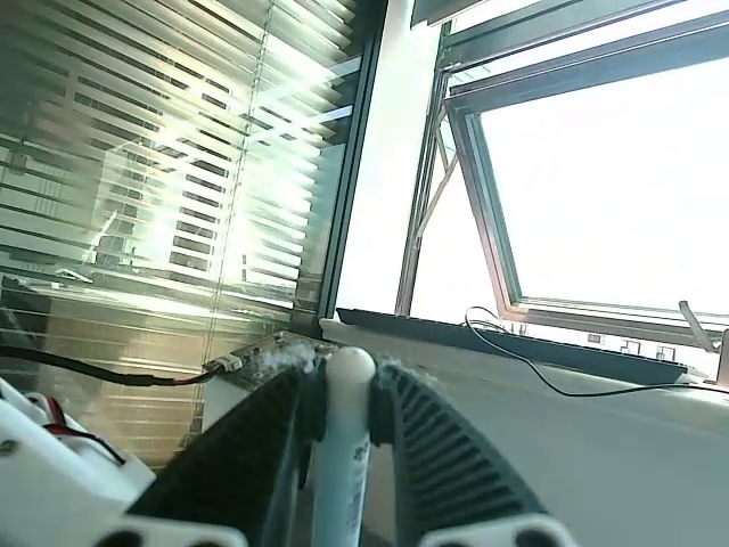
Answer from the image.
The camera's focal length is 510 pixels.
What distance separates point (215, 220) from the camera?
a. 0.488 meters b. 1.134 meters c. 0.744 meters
c
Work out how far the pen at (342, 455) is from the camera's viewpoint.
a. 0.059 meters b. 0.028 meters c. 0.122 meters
c
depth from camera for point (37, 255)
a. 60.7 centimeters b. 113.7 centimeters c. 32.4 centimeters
a
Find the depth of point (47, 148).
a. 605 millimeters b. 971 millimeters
a
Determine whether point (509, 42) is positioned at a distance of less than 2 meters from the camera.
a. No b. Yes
b
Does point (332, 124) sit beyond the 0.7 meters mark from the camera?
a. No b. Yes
b
